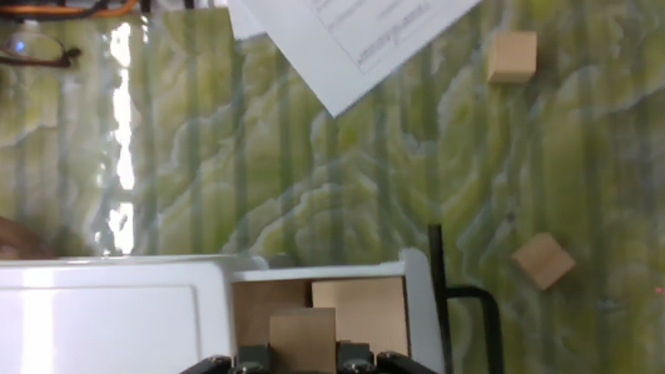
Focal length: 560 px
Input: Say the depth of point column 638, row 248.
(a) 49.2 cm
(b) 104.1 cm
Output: a
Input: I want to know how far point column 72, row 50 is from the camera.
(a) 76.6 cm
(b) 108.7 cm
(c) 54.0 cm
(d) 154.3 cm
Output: c
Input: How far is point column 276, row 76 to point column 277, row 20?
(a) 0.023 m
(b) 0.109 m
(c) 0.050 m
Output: c
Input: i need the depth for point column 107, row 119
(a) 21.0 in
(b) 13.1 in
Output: a
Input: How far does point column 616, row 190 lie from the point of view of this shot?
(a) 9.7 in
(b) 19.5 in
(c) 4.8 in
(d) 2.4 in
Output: b
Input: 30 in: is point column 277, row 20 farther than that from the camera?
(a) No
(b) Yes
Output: a
